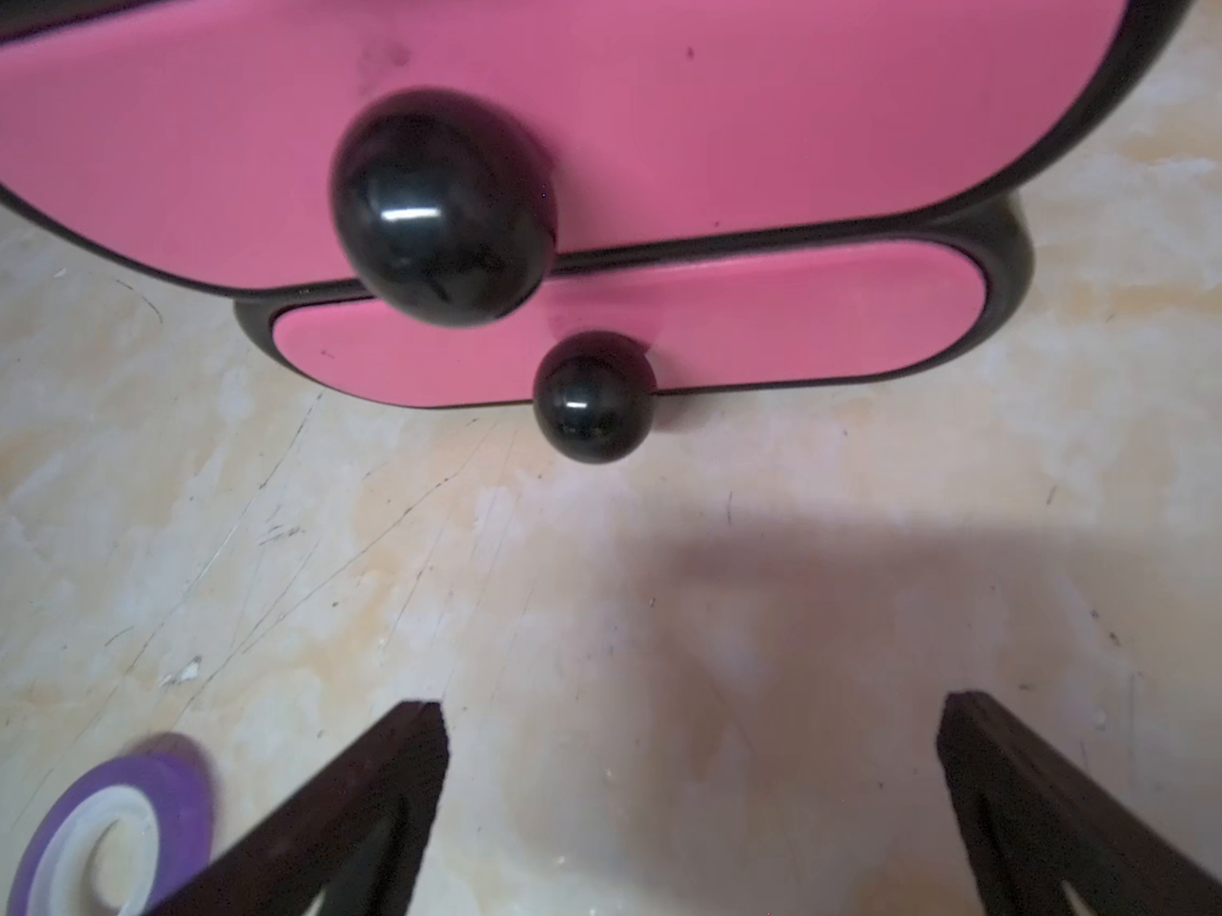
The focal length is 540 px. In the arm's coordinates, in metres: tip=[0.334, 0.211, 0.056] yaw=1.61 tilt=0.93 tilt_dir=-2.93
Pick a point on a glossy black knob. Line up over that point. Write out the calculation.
Glossy black knob: pixel (442, 190)
Spot straight below the gripper: (727, 732)
Gap right in the picture: about -0.022 m
Gap up in the picture: about 0.066 m
Picture right, in the arm's axes = (cos(yaw), sin(yaw)) = (cos(1.61), sin(1.61)) = (-0.039, 0.999)
Picture up, in the arm's axes = (-sin(yaw), cos(yaw)) = (-0.999, -0.039)
Move = gap right * picture right + gap up * picture up = -0.022 * (-0.039, 0.999) + 0.066 * (-0.999, -0.039) = (-0.065, -0.025) m
Goal = tip + move = (0.334, 0.211) + (-0.065, -0.025) = (0.269, 0.186) m
Length of the move = sqrt((-0.065)^2 + (-0.025)^2) = 0.070 m
Lined up to begin with (within 0.02 m)? 0.070 >= 0.02, so no
